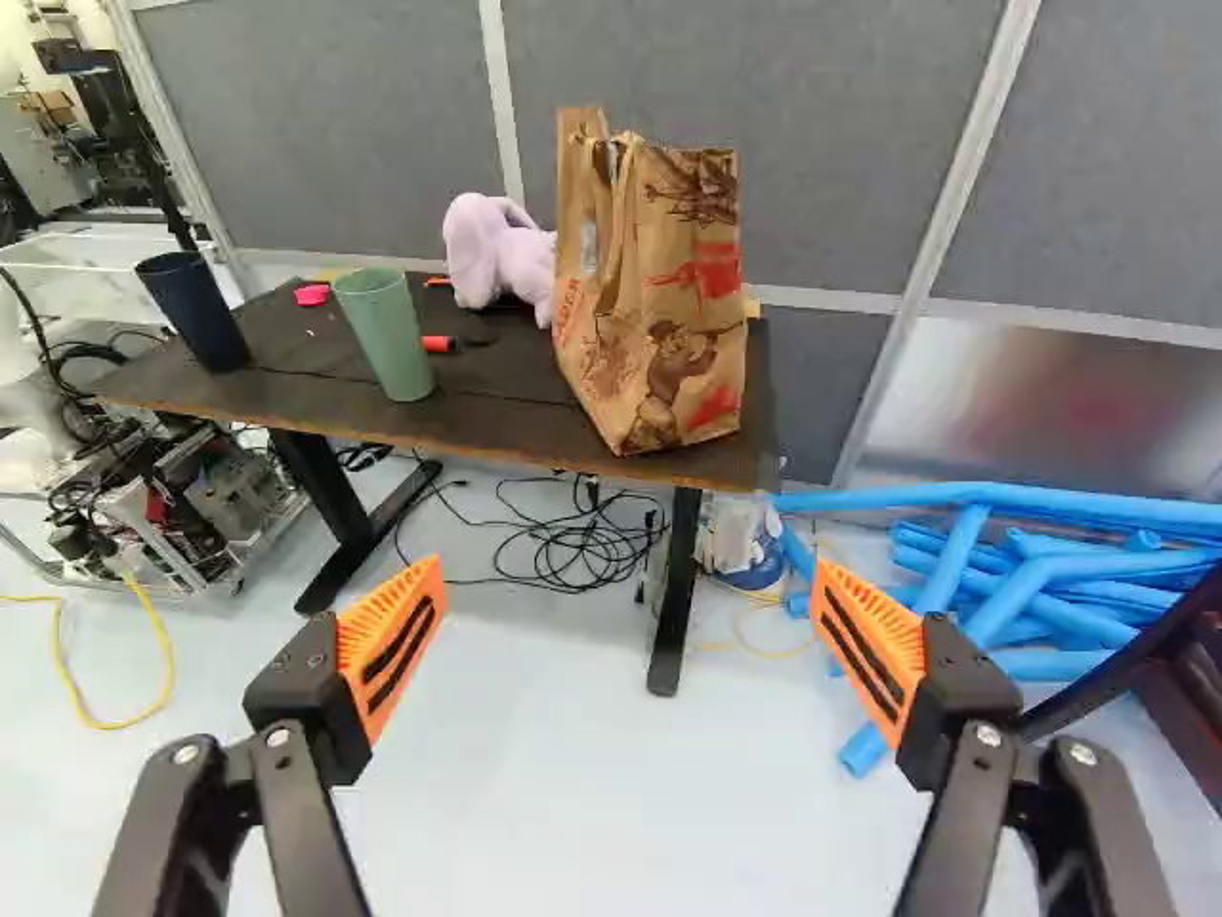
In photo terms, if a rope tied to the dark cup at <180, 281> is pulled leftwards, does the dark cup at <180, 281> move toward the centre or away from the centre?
away from the centre
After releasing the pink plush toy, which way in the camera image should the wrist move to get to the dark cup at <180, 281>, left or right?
left
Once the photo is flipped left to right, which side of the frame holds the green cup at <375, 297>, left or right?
right
